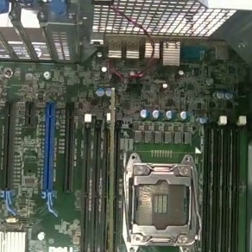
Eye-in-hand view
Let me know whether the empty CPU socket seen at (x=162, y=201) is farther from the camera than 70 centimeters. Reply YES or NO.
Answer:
NO
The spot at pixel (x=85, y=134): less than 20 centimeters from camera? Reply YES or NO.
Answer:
NO
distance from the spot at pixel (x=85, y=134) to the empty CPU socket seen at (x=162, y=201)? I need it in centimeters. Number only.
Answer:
10.5
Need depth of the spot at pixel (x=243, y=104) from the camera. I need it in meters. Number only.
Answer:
0.374
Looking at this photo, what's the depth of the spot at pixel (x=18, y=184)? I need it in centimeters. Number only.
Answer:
33.8
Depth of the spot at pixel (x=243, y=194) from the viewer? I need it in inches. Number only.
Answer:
14.4
